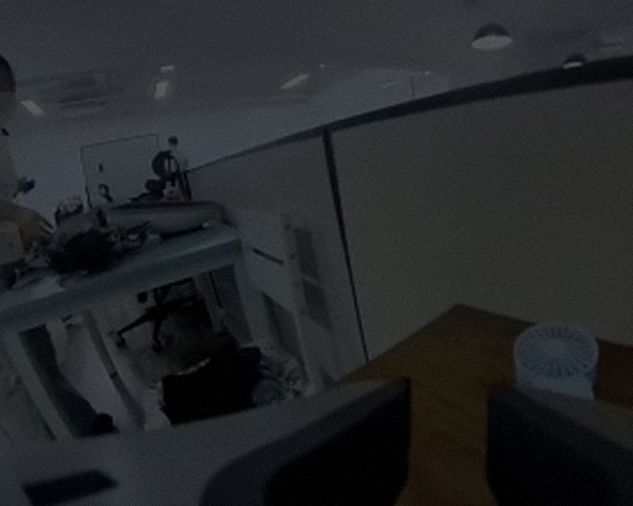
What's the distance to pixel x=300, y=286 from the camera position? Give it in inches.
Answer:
31.6
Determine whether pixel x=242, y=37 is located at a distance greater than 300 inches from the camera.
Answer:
No.
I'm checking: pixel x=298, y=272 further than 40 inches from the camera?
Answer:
No.
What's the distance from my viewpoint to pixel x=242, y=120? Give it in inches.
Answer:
195.8
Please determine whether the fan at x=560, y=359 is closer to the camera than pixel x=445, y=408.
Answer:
Yes.
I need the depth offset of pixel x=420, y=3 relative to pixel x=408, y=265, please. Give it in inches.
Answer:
134.9
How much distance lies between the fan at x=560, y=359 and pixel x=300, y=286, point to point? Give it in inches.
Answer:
24.4
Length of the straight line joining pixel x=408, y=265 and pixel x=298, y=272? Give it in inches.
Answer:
12.9
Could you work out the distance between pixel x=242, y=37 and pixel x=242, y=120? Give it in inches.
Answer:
59.1
